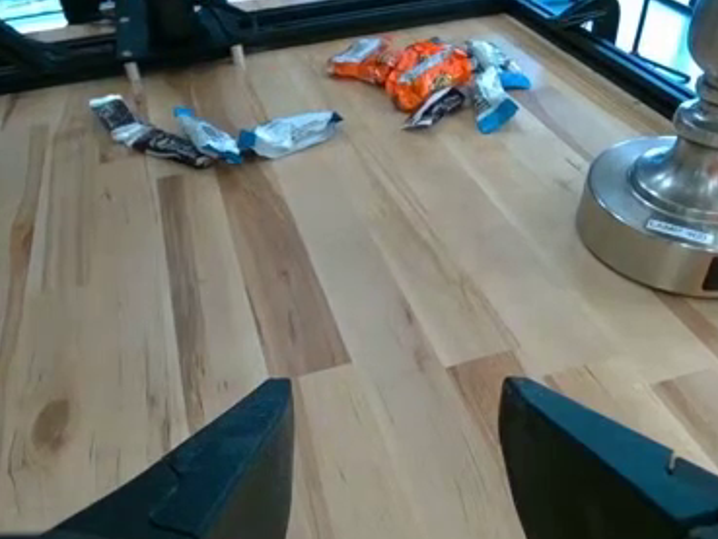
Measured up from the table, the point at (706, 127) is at 7.9 cm.
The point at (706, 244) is 3.3 cm above the table.
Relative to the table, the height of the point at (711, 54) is 11.8 cm.
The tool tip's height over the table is 16.1 cm.
